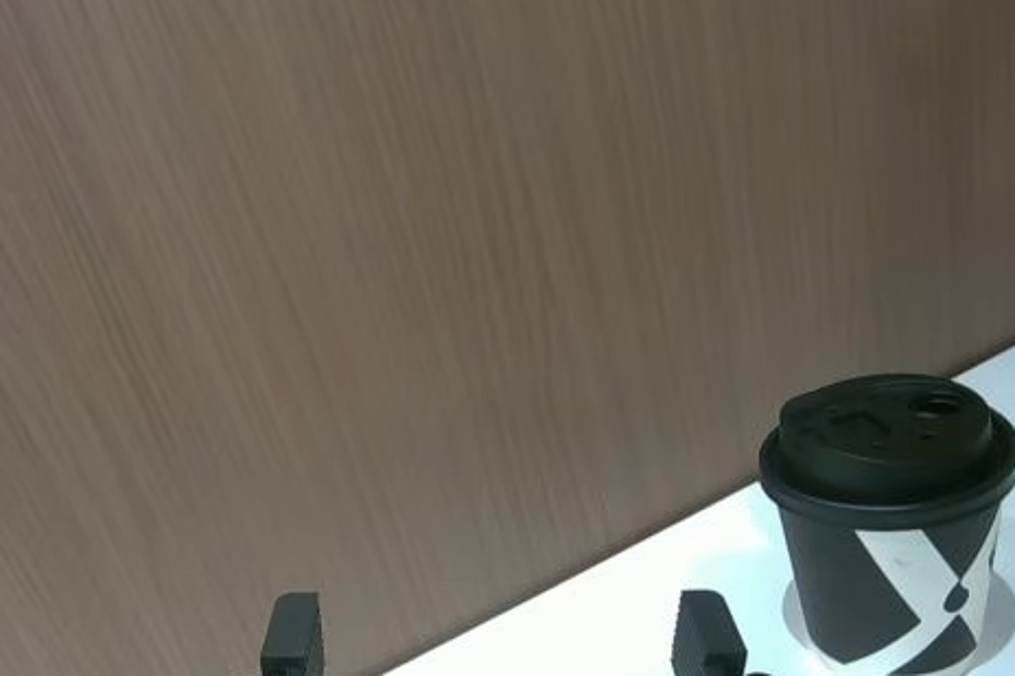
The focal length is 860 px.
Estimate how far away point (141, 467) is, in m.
0.355
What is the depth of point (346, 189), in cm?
35.8
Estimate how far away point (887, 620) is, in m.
0.316
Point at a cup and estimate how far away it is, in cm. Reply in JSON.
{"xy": [891, 471], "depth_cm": 29.0}
